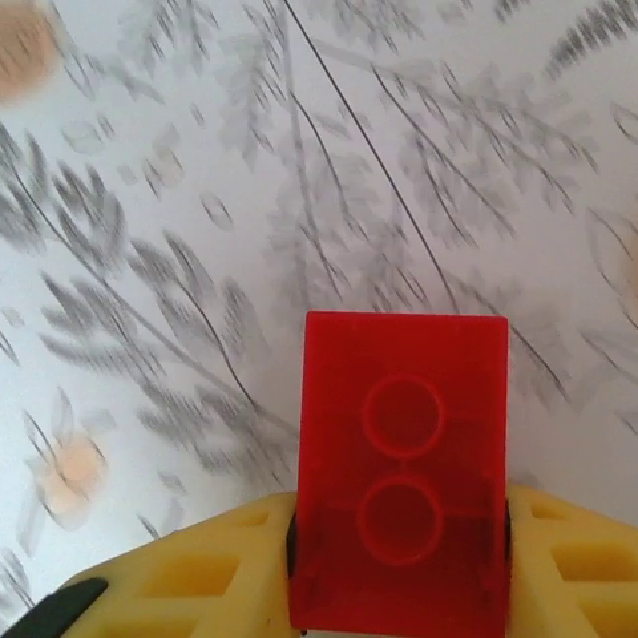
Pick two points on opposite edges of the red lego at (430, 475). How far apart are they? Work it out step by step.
Actual size ≈ 3.1 cm
Opposite edges: (300, 472), (504, 478)
Apparent size = √((504 − 300)² + (478 − 472)²) = 204 px
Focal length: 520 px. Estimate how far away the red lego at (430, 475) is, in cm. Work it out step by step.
Distance from the camera = focal length × actual size ÷ apparent size = 520 × 3.1 ÷ 204 = 7.9 cm
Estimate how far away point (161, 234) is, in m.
0.115
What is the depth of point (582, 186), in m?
0.106
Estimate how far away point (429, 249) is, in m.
0.108
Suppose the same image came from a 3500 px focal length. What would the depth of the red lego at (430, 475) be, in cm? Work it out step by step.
Distance from the camera = focal length × actual size ÷ apparent size = 3500 × 3.1 ÷ 204 = 53.2 cm
